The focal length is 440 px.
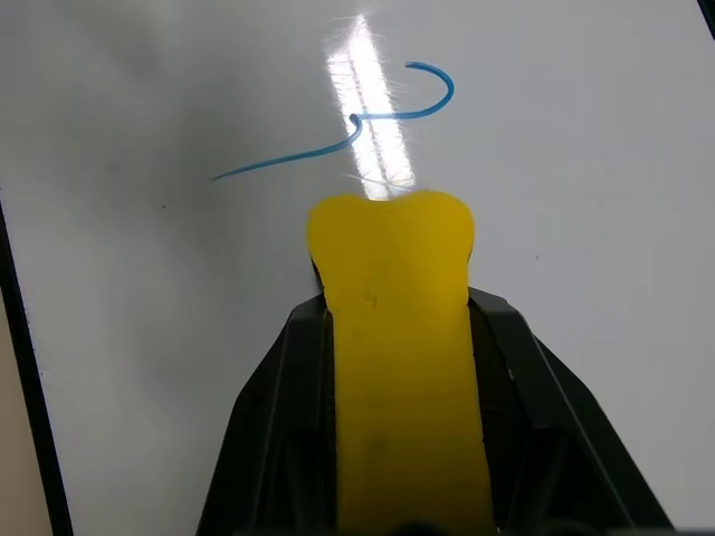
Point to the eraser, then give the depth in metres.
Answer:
(393, 324), 0.082 metres

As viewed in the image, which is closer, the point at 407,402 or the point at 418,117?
the point at 407,402

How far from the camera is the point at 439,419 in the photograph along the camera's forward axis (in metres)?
0.075

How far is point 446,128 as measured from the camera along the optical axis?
12.5cm

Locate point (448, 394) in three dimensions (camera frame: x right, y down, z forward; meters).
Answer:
(0.017, 0.022, 0.077)

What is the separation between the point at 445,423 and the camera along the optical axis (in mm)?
75

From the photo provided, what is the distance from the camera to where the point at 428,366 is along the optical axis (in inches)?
3.10

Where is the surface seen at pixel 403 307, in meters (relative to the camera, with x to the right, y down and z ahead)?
(0.010, 0.008, 0.083)

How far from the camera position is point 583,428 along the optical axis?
0.061 meters

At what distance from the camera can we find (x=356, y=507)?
0.071m

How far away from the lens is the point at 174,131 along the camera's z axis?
0.120m

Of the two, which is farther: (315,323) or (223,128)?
(223,128)

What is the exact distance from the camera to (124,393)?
0.344ft

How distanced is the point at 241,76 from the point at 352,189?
4.5 centimetres

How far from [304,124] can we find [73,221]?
0.217 ft

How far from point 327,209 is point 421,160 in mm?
43

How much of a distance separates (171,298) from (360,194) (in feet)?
0.184
